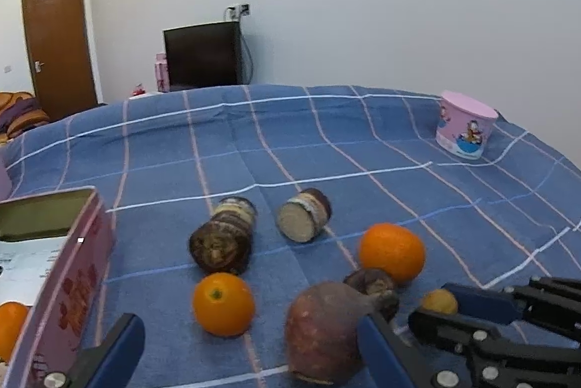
<question>If the arm swaps the places of the smaller orange at (x=223, y=306) and the dull brownish-green fruit at (x=439, y=299), which way does the dull brownish-green fruit at (x=439, y=299) travel in the image, left or right?</question>
<answer>left</answer>
<question>Viewed from the camera, which direction does the TV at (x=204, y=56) move if it trades places with the dull brownish-green fruit at (x=439, y=299): left or right?</question>
<answer>right</answer>
<question>To drag a selection box from the center of the TV to the center of the smaller orange at (x=223, y=306) in top-origin pixel coordinates, would the y displacement be negative or positive?</question>
<answer>positive</answer>
<question>If a horizontal line sweeps up the photo from its bottom edge, which would it touch first, the dull brownish-green fruit at (x=439, y=299) or the TV?</question>
<answer>the dull brownish-green fruit</answer>
